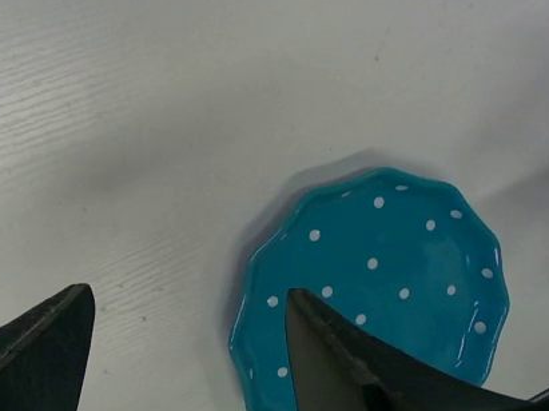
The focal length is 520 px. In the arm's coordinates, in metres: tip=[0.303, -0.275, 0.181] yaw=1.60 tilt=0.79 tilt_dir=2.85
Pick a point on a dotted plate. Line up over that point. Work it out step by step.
Dotted plate: at (388, 243)
Where the gripper would land: (117, 230)
Gap right in the picture: about 0.173 m
Gap up in the picture: about -0.013 m
Picture right, in the arm's axes = (cos(yaw), sin(yaw)) = (cos(1.60), sin(1.60)) = (-0.029, 1.000)
Picture up, in the arm's axes = (-sin(yaw), cos(yaw)) = (-1.000, -0.029)
Move = gap right * picture right + gap up * picture up = 0.173 * (-0.029, 1.000) + (-0.013) * (-1.000, -0.029) = (0.008, 0.173) m
Target = tip + move = (0.303, -0.275) + (0.008, 0.173) = (0.311, -0.102) m
Length of the move = sqrt(0.008^2 + 0.173^2) = 0.173 m
Lined up before the move (within 0.02 m)? 0.173 >= 0.02, so no
